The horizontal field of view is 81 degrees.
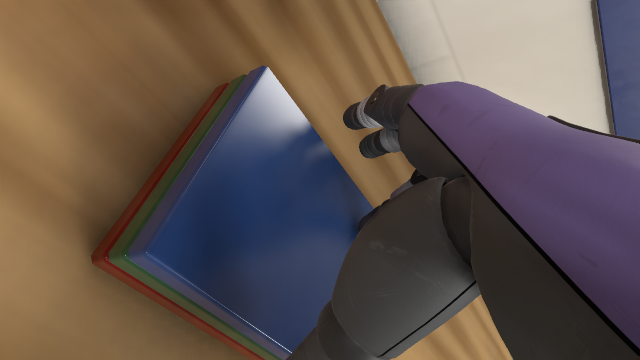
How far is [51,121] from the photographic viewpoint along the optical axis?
0.126m

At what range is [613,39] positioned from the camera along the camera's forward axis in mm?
368

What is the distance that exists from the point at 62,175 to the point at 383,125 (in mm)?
124

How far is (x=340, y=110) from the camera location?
0.287m

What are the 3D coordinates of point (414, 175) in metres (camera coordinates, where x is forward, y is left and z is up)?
(0.184, -0.046, 0.002)

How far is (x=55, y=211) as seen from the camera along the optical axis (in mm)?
122

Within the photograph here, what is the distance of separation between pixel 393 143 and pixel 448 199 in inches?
4.50

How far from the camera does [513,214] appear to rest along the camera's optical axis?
0.064 meters

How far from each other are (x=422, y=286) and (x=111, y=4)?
0.158m

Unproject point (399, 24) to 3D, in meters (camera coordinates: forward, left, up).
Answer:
(0.425, -0.090, 0.176)

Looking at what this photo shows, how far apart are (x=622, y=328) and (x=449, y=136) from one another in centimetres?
5.5

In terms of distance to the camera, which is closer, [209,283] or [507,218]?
[507,218]

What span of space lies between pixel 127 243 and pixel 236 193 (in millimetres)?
39

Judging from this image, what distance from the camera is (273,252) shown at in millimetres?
149

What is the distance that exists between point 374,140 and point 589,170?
15.0 cm

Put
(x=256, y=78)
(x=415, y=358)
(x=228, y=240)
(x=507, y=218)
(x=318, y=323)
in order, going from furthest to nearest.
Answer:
(x=415, y=358), (x=256, y=78), (x=228, y=240), (x=318, y=323), (x=507, y=218)

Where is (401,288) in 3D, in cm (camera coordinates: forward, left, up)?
(8.3, -1.8, -2.4)

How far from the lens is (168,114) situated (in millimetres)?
163

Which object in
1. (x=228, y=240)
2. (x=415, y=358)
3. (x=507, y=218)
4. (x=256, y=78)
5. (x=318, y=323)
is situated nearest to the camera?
(x=507, y=218)

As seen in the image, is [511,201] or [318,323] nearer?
[511,201]

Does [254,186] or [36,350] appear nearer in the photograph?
[36,350]

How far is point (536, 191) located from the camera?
6.3 centimetres

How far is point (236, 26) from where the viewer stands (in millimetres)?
209
